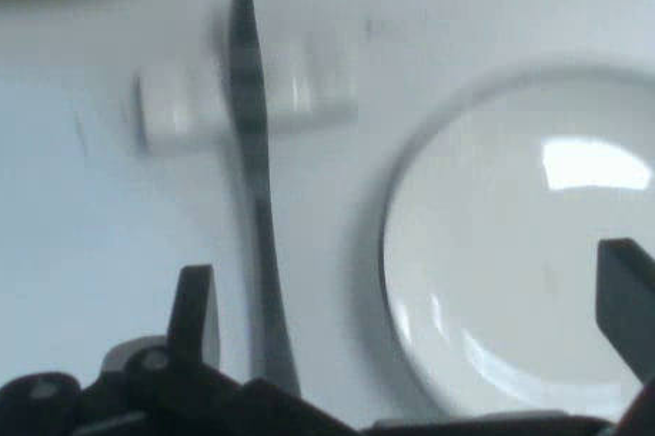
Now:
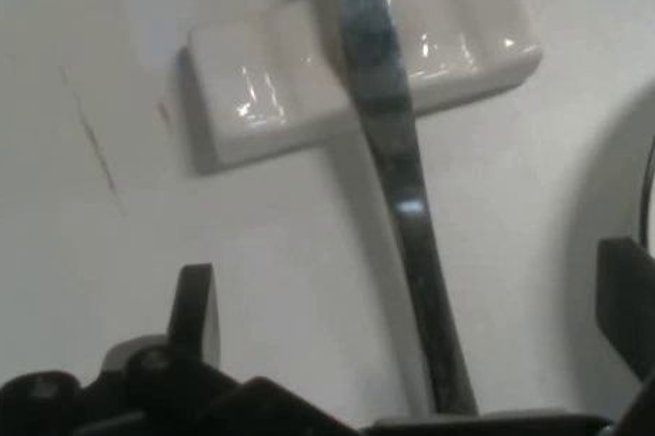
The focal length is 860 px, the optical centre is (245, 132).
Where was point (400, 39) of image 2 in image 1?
[266, 87]
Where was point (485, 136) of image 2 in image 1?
[322, 150]
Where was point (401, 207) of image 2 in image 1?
[258, 191]
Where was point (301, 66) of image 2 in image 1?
[205, 98]
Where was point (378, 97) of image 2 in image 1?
[248, 124]
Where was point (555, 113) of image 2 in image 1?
[369, 139]
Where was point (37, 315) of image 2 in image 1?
[34, 235]
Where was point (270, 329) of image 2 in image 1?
[171, 257]
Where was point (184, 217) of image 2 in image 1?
[128, 184]
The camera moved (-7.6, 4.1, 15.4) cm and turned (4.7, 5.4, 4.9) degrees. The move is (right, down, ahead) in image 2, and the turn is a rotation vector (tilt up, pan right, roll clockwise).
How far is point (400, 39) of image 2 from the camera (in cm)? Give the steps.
Same point in image 1: (266, 87)
Lens distortion: small
With the camera's turn undone = (266, 87) rotated by (-4.7, -5.4, -4.9) degrees = (184, 159)
Disparity in x = 184 - 400 = -216 px
Pixels from centre = 184 - 245 = -61 px
Depth = (focal length · move right - pixels from centre · move ahead) / disparity = (860 · (-7.6) - (-61) · 15.4) / (-216) = (-6536 - (-939.4)) / (-216) = -5596.6 / (-216) = 25.9 cm
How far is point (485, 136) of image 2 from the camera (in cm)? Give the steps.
Same point in image 1: (322, 150)
Lens distortion: small
With the camera's turn undone = (322, 150) rotated by (-4.7, -5.4, -4.9) degrees = (245, 217)
Disparity in x = 245 - 485 = -240 px
Pixels from centre = 245 - 245 = 0 px
Depth = (focal length · move right - pixels from centre · move ahead) / disparity = (860 · (-7.6) - 0 · 15.4) / (-240) = (-6536 - 0) / (-240) = -6536 / (-240) = 27.2 cm
